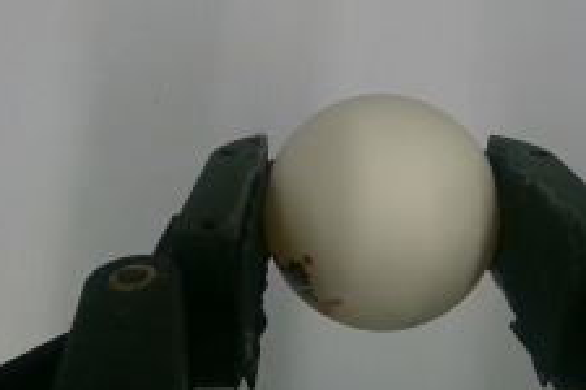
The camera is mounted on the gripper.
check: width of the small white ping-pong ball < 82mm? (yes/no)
Yes
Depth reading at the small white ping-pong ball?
74mm
